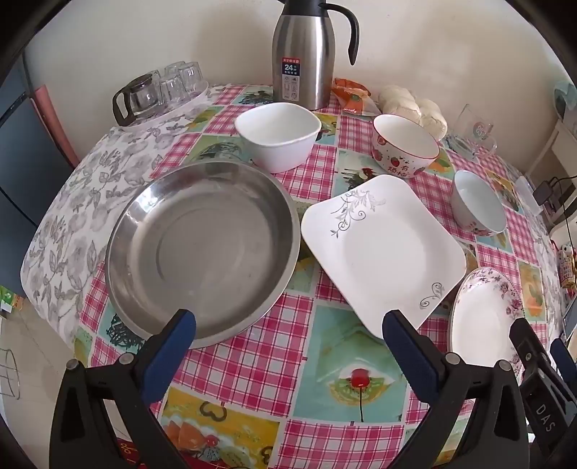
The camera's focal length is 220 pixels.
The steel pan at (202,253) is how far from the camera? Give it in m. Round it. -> 0.24 m
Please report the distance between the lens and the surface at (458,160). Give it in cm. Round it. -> 35 cm
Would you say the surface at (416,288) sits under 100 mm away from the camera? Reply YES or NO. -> NO
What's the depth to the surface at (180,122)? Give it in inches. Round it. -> 15 in
